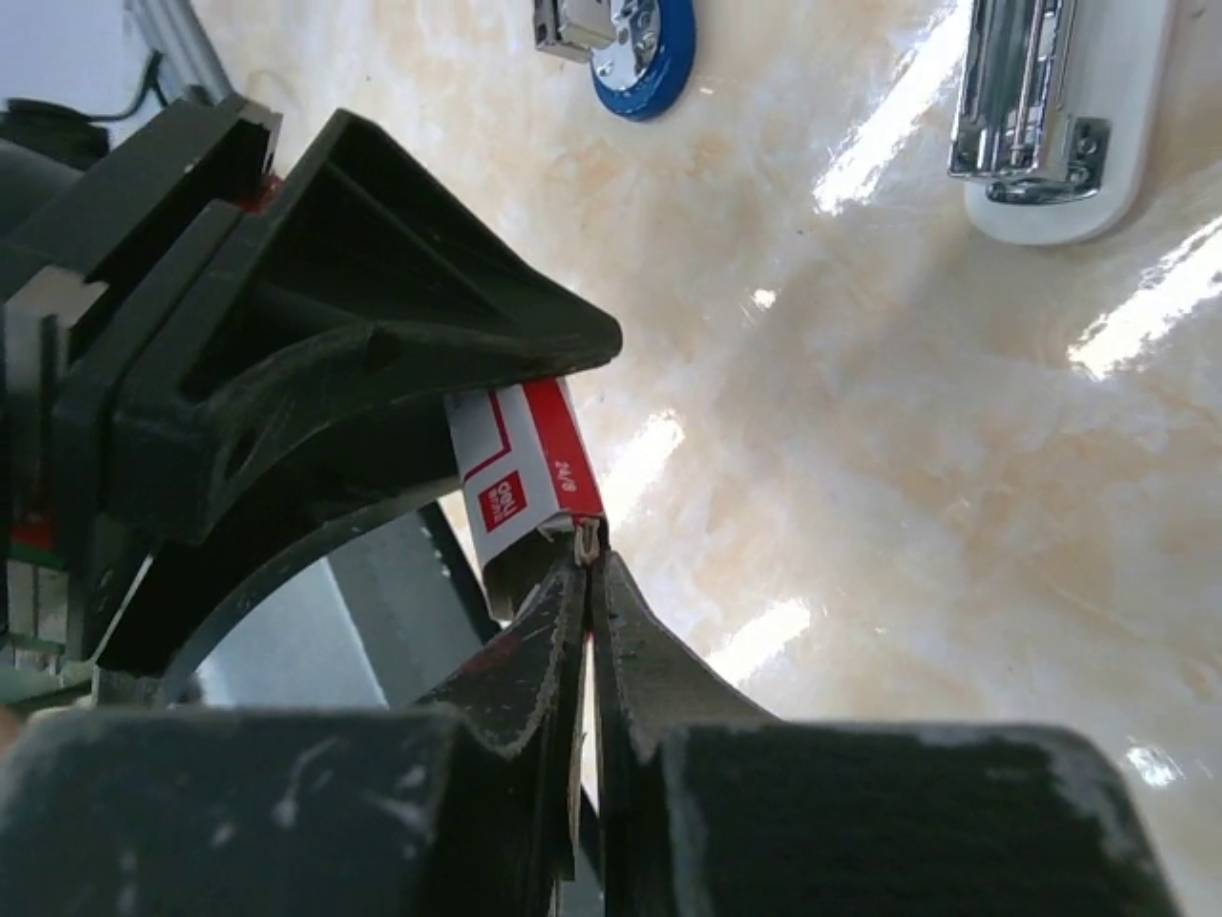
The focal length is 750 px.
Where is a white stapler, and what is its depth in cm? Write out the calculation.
Position in the image: (1060, 115)
Opposite edges: (959, 99), (1151, 132)
Size in the image = √((1151 − 959)² + (132 − 99)²) = 195 px
Physical size ≈ 3.4 cm
Depth = focal length × physical size / size in the image = 750 × 3.4 / 195 = 13.1 cm
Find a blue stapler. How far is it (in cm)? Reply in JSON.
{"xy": [621, 41], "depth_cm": 21.3}
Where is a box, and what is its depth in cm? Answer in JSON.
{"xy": [512, 478], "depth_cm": 14.7}
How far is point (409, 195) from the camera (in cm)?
16.0
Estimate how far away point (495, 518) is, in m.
0.145
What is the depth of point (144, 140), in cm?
12.2
